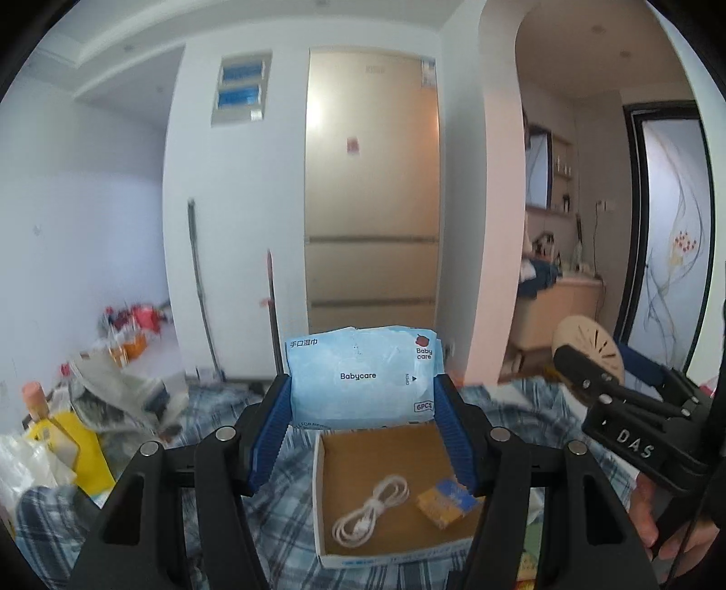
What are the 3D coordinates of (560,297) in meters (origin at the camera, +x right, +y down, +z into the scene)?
(1.113, -0.047, 1.283)

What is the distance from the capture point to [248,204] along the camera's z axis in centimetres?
137.0

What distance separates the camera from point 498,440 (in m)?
0.07

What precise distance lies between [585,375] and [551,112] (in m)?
2.34

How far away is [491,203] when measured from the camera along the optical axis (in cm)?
111.0

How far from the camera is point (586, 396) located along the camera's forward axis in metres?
0.12

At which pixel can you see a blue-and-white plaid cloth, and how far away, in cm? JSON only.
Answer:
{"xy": [291, 495], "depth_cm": 27.2}

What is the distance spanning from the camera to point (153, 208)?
8.102ft

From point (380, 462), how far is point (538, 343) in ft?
4.77

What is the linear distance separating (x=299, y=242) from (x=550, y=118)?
205.6 centimetres

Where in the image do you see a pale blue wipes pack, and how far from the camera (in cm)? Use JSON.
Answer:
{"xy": [361, 379], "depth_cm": 11.7}

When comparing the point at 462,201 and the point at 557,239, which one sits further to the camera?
the point at 557,239

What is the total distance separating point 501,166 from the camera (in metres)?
1.06

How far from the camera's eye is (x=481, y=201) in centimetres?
115.2

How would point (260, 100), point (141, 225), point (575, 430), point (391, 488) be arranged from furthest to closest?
point (141, 225), point (260, 100), point (575, 430), point (391, 488)

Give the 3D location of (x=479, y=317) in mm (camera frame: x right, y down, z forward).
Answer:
(570, 52, 1275)

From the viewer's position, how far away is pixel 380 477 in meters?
0.31

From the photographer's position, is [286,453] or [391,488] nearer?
[391,488]

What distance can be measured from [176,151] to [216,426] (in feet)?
5.40
